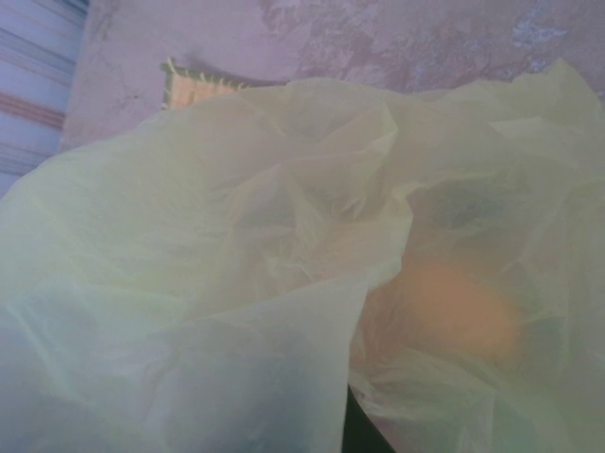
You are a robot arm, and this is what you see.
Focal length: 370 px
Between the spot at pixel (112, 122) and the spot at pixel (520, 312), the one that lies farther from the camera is the spot at pixel (112, 122).
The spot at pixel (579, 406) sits twenty centimetres from the camera.
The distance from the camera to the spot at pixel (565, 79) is twenty-three centimetres.
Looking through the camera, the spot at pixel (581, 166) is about twenty-two centimetres away.
